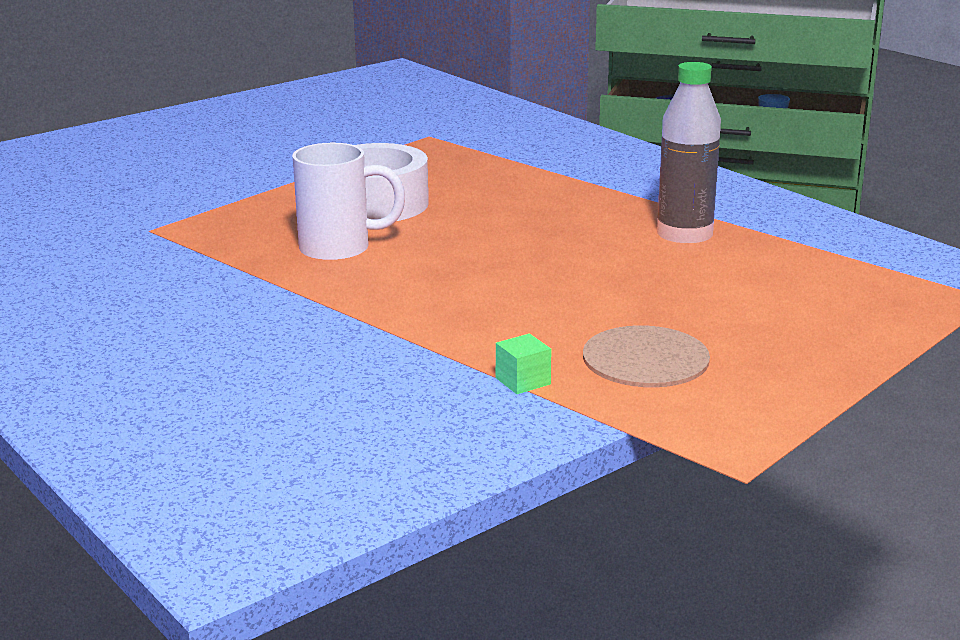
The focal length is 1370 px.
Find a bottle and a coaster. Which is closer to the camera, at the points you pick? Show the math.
Bottle: pixel (689, 158), depth ≈ 127.1 cm
Coaster: pixel (646, 356), depth ≈ 108.8 cm
Comparison: 108.8 < 127.1
Answer: coaster
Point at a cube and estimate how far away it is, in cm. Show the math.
Position in the image: (523, 363)
Edge pixels: (523, 335), (523, 392)
Span in pixels = 392 − 335 = 57 px
Actual span ≈ 4.5 cm
Distance from the camera = focal length × actual span / span in pixels = 1370 × 4.5 / 57 = 108.2 cm
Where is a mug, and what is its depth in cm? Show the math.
Position in the image: (337, 200)
Edge pixels: (346, 144), (354, 255)
Span in pixels = √((354 − 346)² + (255 − 144)²) = 111 px
Actual span ≈ 10.6 cm
Distance from the camera = focal length × actual span / span in pixels = 1370 × 10.6 / 111 = 130.8 cm
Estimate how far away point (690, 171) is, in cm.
127.6
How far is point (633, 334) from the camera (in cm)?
112.3
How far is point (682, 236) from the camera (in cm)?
130.5
